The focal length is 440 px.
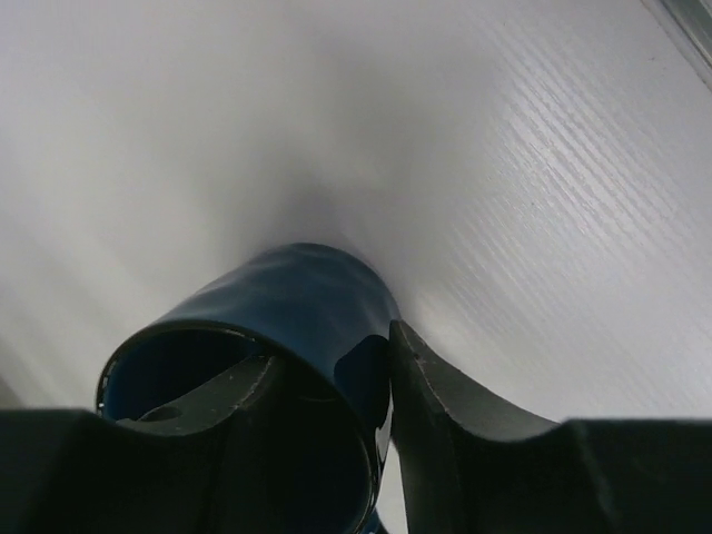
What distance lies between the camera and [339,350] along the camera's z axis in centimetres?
13.4

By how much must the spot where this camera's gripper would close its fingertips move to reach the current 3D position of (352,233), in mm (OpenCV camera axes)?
(2, -36, 36)

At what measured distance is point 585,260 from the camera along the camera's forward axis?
167mm

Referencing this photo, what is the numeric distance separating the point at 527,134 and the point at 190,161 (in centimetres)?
13.9

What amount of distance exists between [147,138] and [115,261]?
0.068 metres

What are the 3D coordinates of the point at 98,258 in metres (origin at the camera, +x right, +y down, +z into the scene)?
(-0.132, -0.006, 0.221)

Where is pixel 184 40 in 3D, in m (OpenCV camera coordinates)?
(-0.069, -0.093, 0.174)

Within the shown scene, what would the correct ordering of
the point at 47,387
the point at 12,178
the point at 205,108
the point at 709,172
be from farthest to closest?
the point at 47,387 > the point at 12,178 > the point at 205,108 > the point at 709,172

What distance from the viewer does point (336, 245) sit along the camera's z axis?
18.8 cm

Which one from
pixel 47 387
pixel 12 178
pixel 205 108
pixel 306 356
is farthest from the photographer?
pixel 47 387

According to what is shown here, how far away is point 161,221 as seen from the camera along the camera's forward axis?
8.07 inches

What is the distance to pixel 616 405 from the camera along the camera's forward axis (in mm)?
184

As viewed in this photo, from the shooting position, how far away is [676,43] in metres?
0.139

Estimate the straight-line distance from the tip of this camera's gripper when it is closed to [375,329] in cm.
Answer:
1.7

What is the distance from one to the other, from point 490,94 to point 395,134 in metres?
0.037

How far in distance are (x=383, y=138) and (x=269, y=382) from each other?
110 millimetres

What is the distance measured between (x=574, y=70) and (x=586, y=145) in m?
0.026

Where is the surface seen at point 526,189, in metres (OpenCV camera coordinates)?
(0.064, -0.030, 0.163)

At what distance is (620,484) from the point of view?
0.031 m

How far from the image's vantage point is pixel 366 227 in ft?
0.600

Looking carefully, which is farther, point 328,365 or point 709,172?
point 709,172

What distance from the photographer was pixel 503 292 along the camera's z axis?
179 millimetres

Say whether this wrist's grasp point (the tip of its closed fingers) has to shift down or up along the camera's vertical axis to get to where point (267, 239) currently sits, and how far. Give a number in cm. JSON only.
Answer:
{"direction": "up", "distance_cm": 3.4}

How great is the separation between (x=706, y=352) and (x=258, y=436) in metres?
0.178

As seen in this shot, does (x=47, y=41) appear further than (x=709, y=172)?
Yes

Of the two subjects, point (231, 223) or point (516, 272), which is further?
point (231, 223)

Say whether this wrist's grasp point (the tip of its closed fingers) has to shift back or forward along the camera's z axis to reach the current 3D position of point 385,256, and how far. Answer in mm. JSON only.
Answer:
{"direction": "forward", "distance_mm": 36}
